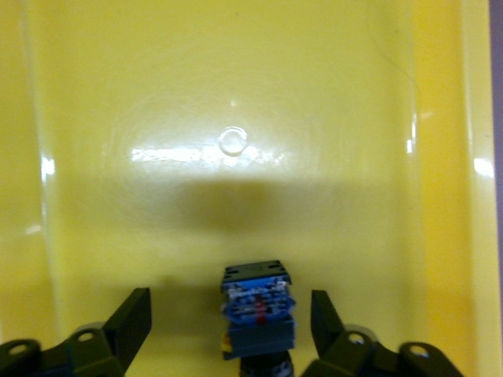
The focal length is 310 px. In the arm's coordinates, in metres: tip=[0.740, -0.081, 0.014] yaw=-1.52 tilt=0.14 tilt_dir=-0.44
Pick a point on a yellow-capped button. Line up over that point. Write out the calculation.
Yellow-capped button: at (258, 310)
Where the gripper would land: (233, 300)
Gap right in the picture ≈ 0.012 m
Gap up in the picture ≈ -0.001 m
Picture right, in the arm's axes = (cos(yaw), sin(yaw)) = (cos(-1.52), sin(-1.52)) = (0.051, -0.999)
Picture up, in the arm's axes = (-sin(yaw), cos(yaw)) = (0.999, 0.051)
Move = gap right × picture right + gap up × picture up = 0.012 × (0.051, -0.999) + (-0.001) × (0.999, 0.051) = (0.000, -0.012) m
New position = tip + move = (0.740, -0.081) + (0.000, -0.012) = (0.740, -0.093) m
Length of the move = √(0.000² + (-0.012)²) = 0.012 m
Lined up before the move (within 0.02 m)? 0.012 < 0.02, so yes
